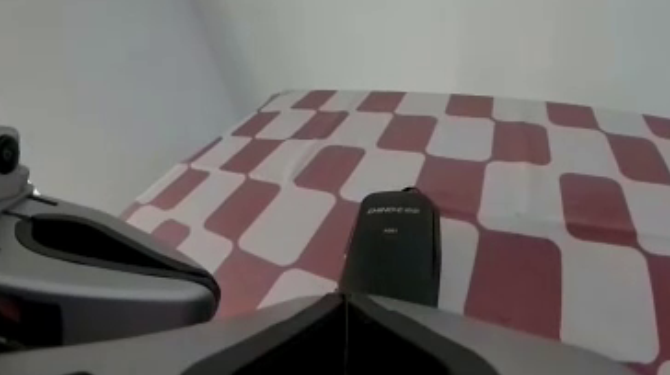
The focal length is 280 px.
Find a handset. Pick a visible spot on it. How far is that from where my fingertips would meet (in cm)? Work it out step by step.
Where the fingertips would meet: at (329, 286), depth ≈ 10.7 cm
Handset: at (391, 247), depth ≈ 15.2 cm
Ahead = object depth − fingertip depth = 15.2 − 10.7 = 4.5 cm
Right of the fingertips ≈ 3.2 cm
Down from the fingertips ≈ -0.1 cm
Straight-line distance = √(ahead² + right² + down²) = √(4.5² + 3.2² + (-0.1)²) = 5.5 cm
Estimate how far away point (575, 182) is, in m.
0.22
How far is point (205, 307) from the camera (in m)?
0.10
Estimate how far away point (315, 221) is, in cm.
26.2
